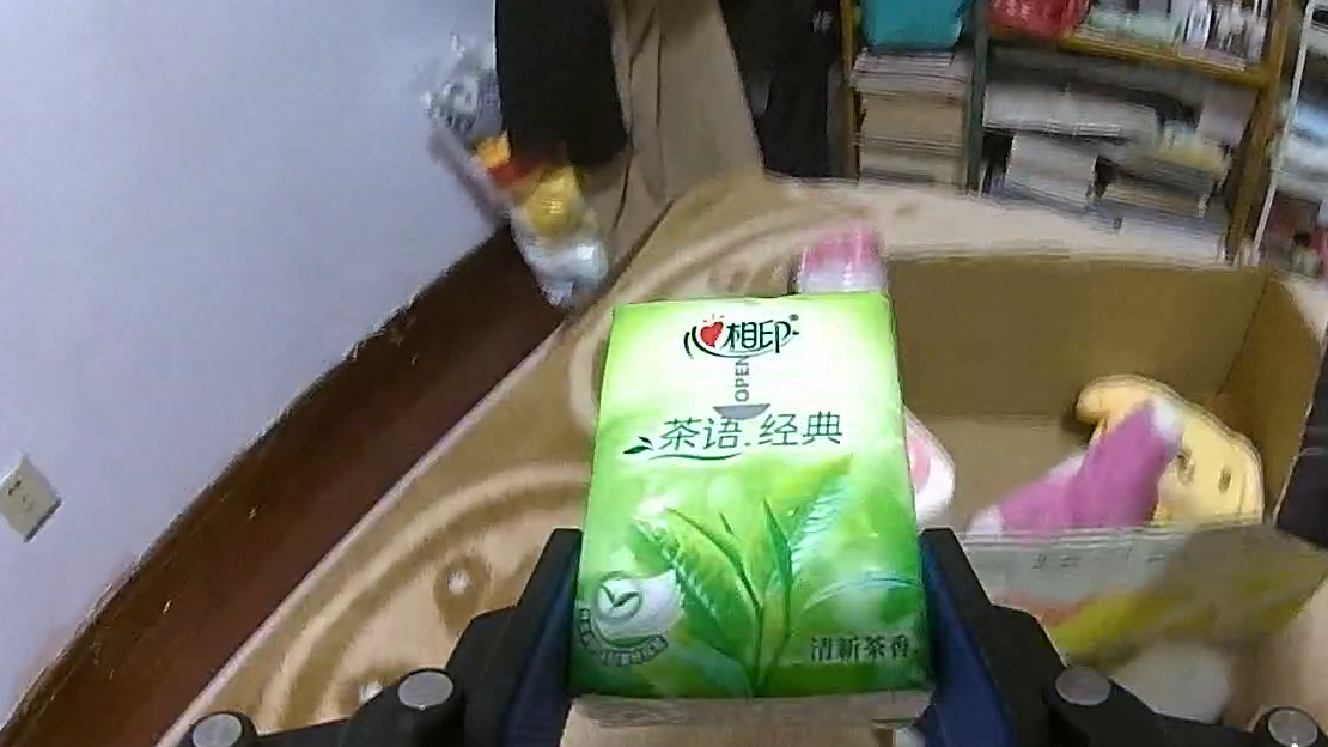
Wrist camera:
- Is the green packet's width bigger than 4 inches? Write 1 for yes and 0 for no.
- 0
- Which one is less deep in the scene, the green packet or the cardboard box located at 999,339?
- The green packet
